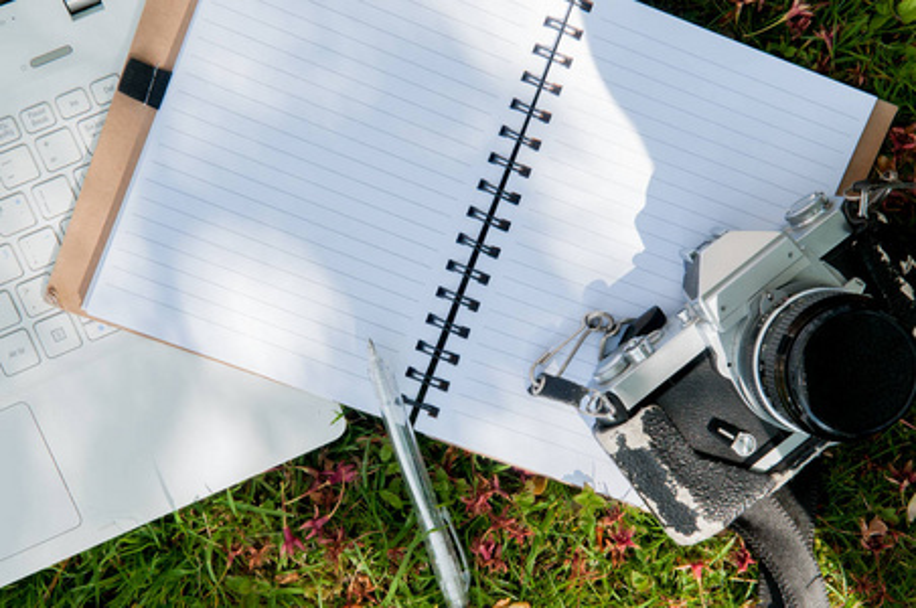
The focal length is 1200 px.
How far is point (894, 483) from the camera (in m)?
0.57
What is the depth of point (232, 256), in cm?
52.9
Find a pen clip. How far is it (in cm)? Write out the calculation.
Location: (456, 546)
Endpoints: (442, 507), (467, 590)
Size in pixels = √((467 − 442)² + (590 − 507)²) = 87 px
Real size ≈ 4.0 cm
Distance from the camera = focal length × real size / size in pixels = 1200 × 4.0 / 87 = 55.2 cm
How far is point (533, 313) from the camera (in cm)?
53.6
